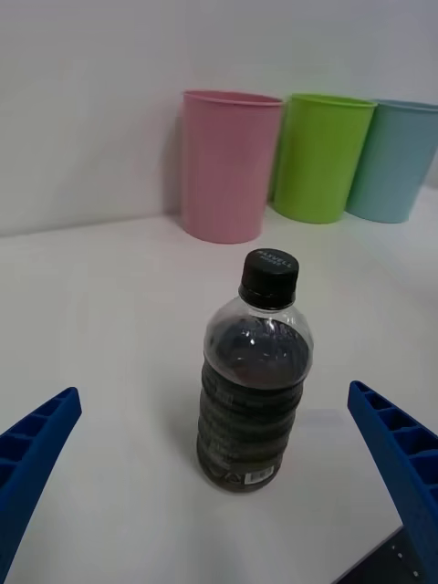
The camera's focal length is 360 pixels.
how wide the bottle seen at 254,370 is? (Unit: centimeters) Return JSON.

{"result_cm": 6.5}

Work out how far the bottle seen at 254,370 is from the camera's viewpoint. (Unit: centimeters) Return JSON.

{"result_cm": 20.3}

